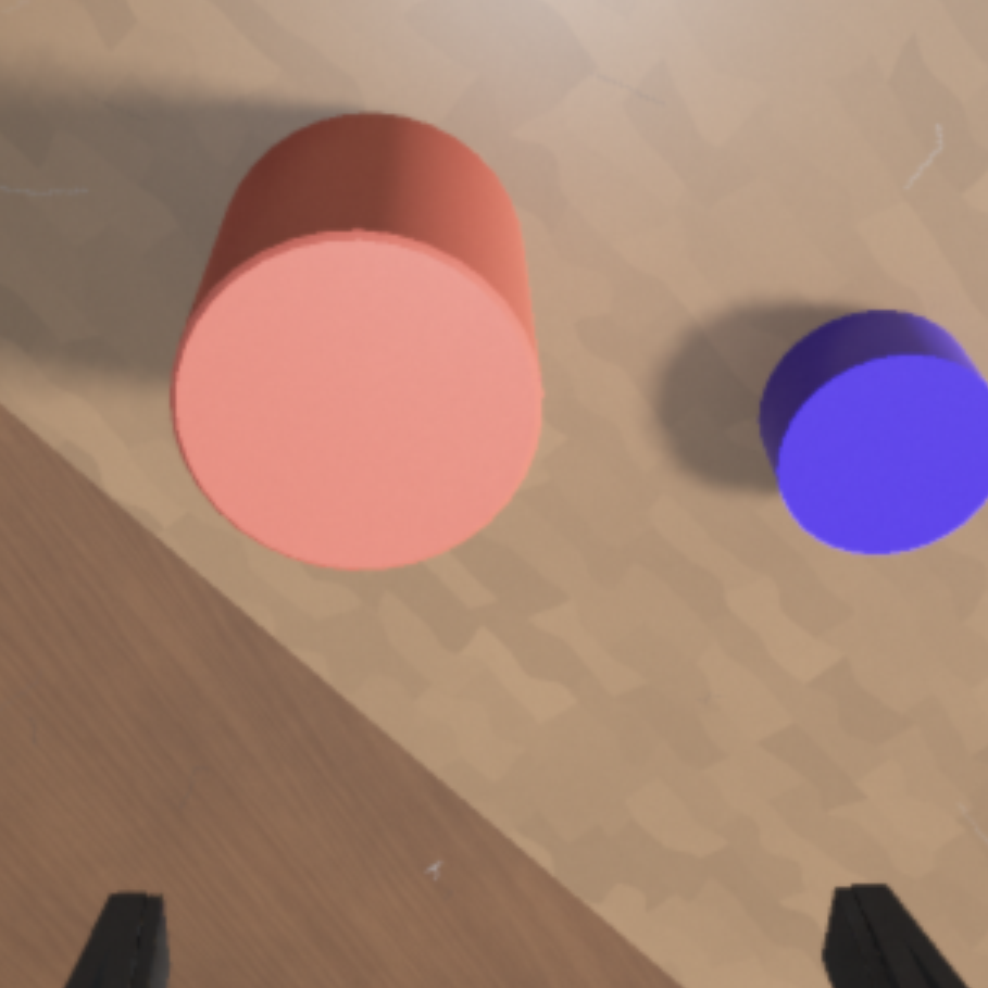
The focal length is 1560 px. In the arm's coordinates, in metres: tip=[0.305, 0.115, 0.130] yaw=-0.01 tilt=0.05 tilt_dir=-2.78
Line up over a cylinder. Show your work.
Cylinder: at (360, 347)
Where the gripper would land: (471, 339)
Gap right in the picture ≈ -0.016 m
Gap up in the picture ≈ -0.001 m
Picture right, in the arm's axes = (cos(yaw), sin(yaw)) = (cos(-0.01), sin(-0.01)) = (1.000, -0.010)
Picture up, in the arm's axes = (-sin(yaw), cos(yaw)) = (0.010, 1.000)
Move = gap right × picture right + gap up × picture up = -0.016 × (1.000, -0.010) + (-0.001) × (0.010, 1.000) = (-0.016, -0.001) m
New position = tip + move = (0.305, 0.115) + (-0.016, -0.001) = (0.289, 0.114) m
Distance to move = √((-0.016)² + (-0.001)²) = 0.016 m
Lined up to begin with (within 0.02 m)? 0.016 < 0.02, so yes
